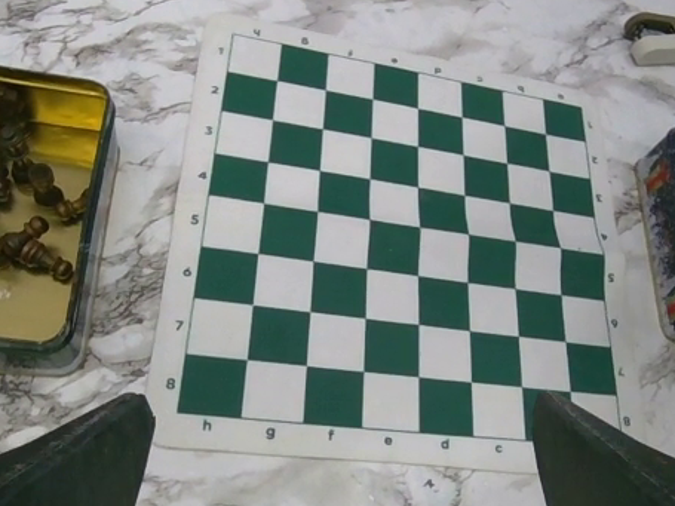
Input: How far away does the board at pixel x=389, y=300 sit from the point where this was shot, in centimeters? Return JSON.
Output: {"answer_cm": 44}
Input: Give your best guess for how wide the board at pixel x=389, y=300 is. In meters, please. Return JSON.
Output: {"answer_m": 0.32}
